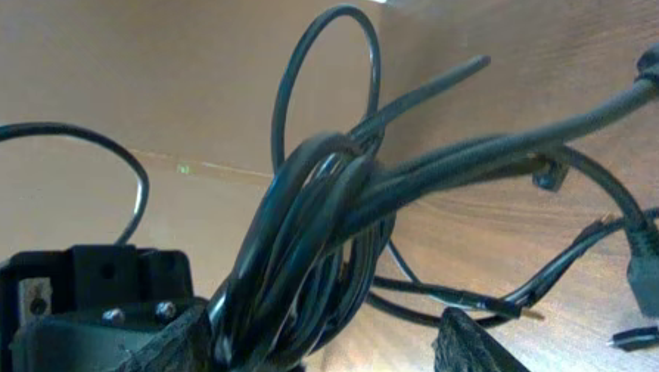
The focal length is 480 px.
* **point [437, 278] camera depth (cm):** 63.4
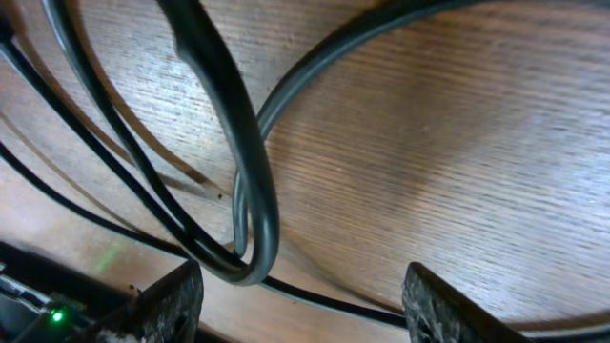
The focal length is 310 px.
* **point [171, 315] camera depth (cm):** 7.4
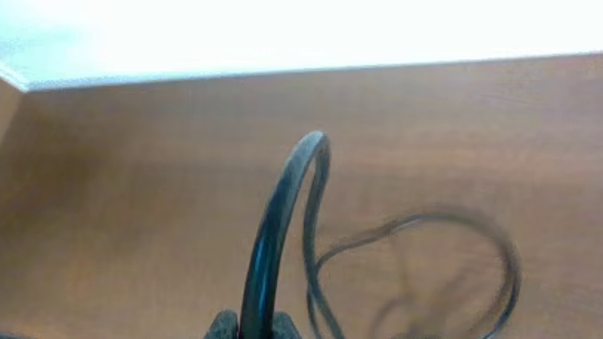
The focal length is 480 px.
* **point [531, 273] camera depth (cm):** 45.3
